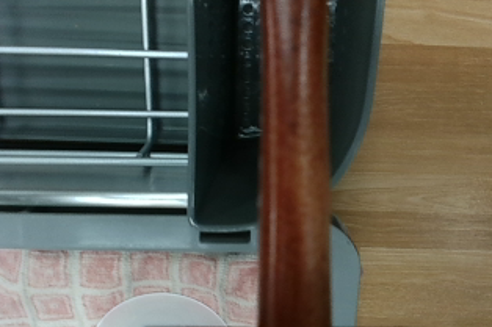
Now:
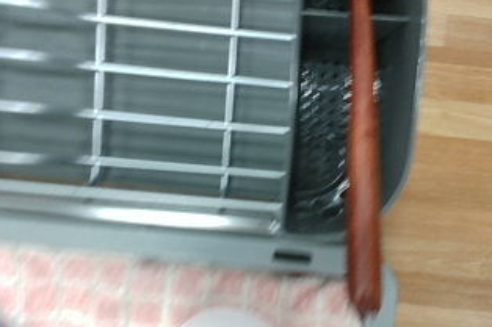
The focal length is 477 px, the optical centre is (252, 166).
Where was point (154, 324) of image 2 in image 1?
[69, 317]
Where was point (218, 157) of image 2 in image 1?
[141, 94]
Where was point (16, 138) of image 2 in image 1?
out of view
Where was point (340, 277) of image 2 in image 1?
hidden
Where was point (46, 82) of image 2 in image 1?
out of view
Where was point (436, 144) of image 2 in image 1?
[418, 58]
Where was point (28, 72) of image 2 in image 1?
out of view
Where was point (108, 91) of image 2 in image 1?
out of view
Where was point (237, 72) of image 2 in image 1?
out of view
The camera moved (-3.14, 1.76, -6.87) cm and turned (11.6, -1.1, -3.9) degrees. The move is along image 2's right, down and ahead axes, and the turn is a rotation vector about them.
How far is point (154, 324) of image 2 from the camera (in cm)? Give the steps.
In image 1: (69, 317)
Lens distortion: small
Without the rotation = (69, 317) rotated by (-11.6, 1.1, 3.9) degrees = (50, 416)
Disparity in x = 50 - 154 = -104 px
Pixels from centre = 50 - 252 = -202 px
Depth = (focal length × move right - pixels from centre × move ahead) / disparity = (477 × (-3.14) - (-202) × (-6.87)) / (-104) = (-1497.78 - 1387.74) / (-104) = -2885.52 / (-104) = 27.7 cm
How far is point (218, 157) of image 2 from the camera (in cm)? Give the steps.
In image 1: (141, 94)
Lens distortion: small
Without the rotation = (141, 94) rotated by (-11.6, 1.1, 3.9) degrees = (154, 184)
Disparity in x = 154 - 218 = -64 px
Pixels from centre = 154 - 252 = -98 px
Depth = (focal length × move right - pixels from centre × move ahead) / disparity = (477 × (-3.14) - (-98) × (-6.87)) / (-64) = (-1497.78 - 673.26) / (-64) = -2171.04 / (-64) = 33.9 cm
